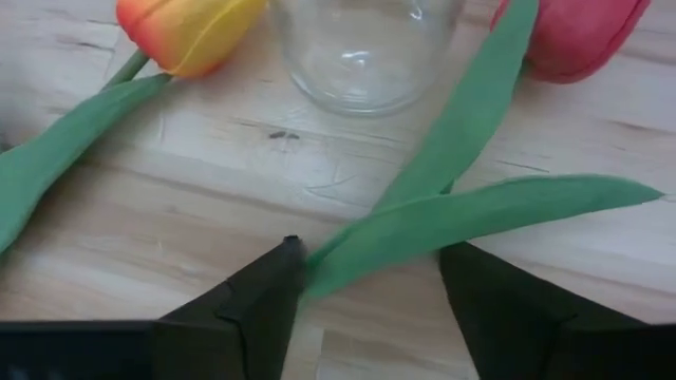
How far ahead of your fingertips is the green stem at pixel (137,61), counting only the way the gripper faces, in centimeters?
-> 1.6 cm
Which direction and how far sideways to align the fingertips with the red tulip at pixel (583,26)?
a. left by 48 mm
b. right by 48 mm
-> b. right by 48 mm
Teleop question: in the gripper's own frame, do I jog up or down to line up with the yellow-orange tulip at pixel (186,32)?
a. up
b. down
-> a. up
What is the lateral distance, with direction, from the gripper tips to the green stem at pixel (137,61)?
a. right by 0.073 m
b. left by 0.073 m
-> b. left by 0.073 m
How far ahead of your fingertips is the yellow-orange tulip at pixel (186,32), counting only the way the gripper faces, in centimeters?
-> 0.8 cm
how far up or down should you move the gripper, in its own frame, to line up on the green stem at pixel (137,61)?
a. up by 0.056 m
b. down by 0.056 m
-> a. up by 0.056 m
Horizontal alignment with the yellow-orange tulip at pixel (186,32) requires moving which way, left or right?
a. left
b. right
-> a. left
